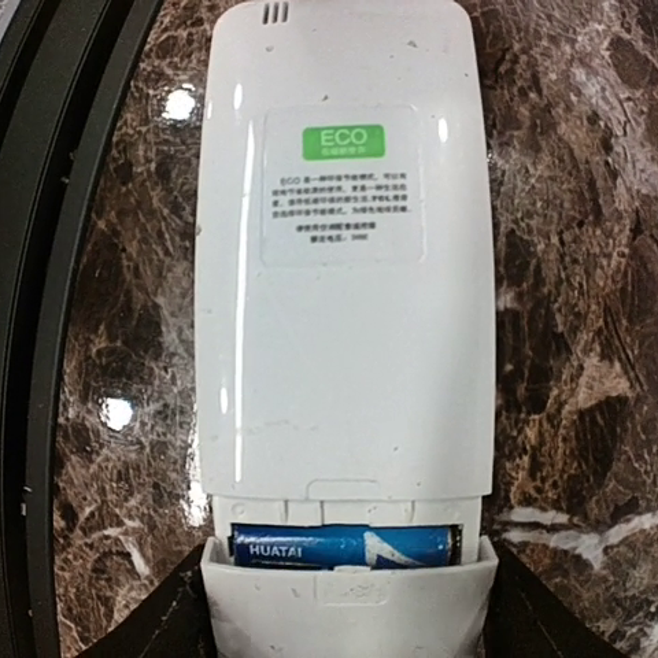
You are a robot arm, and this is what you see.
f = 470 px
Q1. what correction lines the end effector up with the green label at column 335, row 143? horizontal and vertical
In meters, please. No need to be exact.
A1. left by 0.00 m / up by 0.08 m

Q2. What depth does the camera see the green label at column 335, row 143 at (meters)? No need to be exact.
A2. around 0.08 m

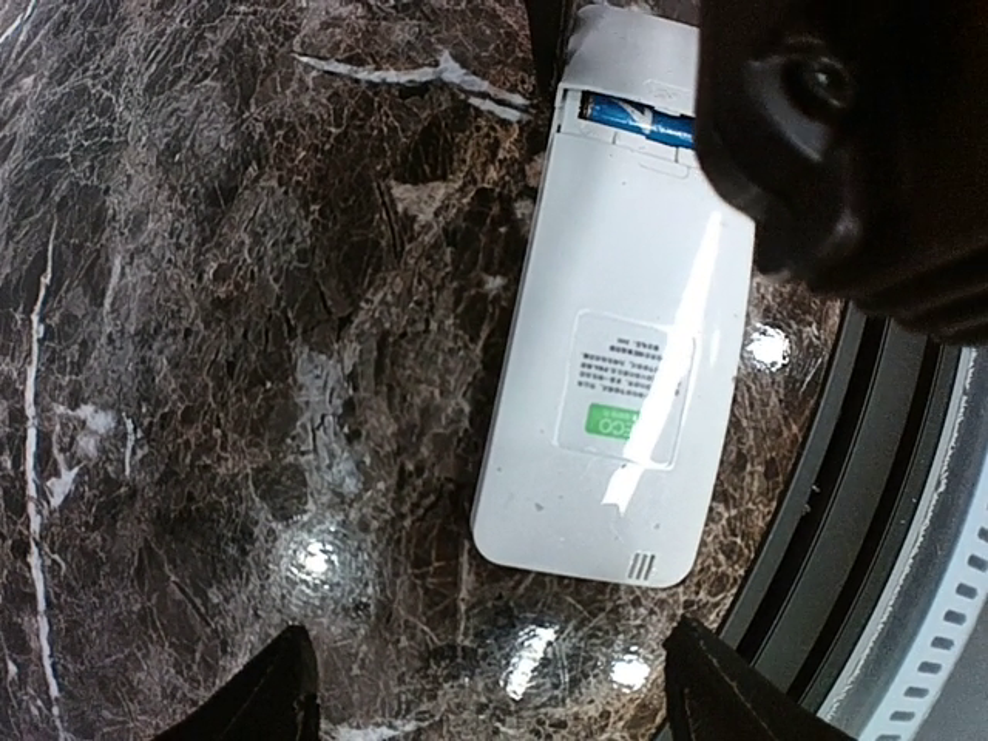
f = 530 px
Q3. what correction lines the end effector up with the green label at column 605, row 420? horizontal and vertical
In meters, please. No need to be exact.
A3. right by 0.02 m / up by 0.03 m

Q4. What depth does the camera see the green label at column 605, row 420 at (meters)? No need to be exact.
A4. around 0.11 m

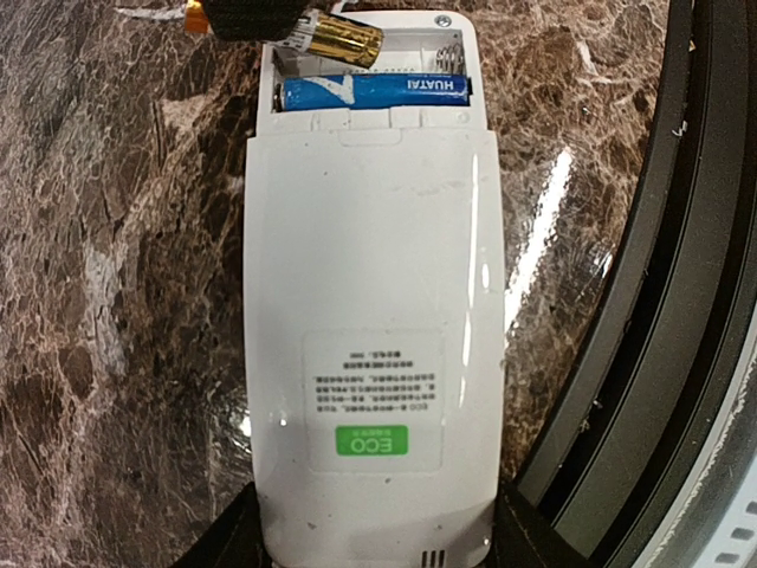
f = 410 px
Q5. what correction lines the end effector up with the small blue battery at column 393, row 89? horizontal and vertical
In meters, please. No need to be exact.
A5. right by 0.00 m / up by 0.09 m

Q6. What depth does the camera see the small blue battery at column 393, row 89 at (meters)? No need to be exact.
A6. around 0.08 m

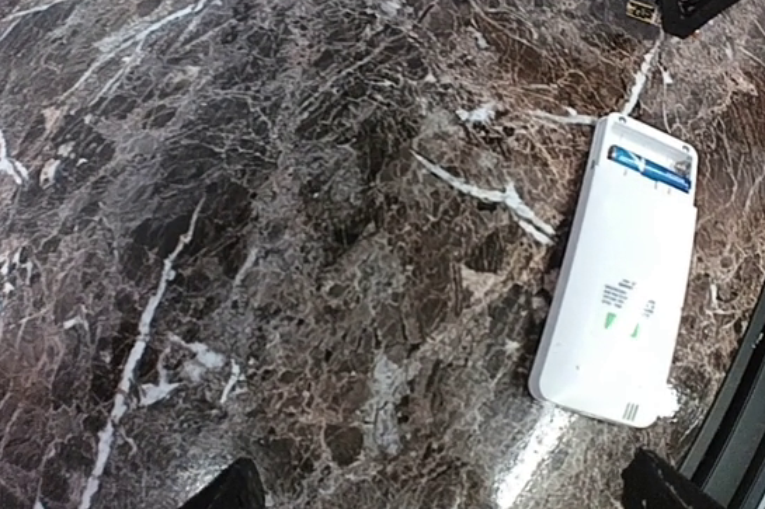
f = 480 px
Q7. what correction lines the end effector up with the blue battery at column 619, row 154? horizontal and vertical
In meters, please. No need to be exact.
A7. right by 0.08 m / up by 0.03 m

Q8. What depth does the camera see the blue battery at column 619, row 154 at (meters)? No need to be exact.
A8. around 0.20 m

